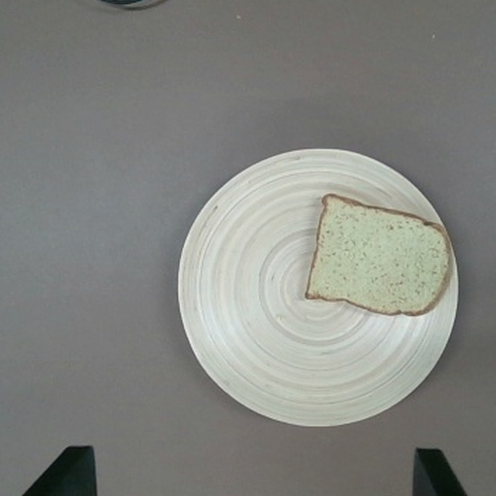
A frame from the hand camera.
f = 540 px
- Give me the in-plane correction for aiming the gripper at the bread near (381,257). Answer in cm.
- Right 10.7 cm, then up 4.7 cm.
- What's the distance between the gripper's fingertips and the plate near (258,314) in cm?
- 44.6 cm.
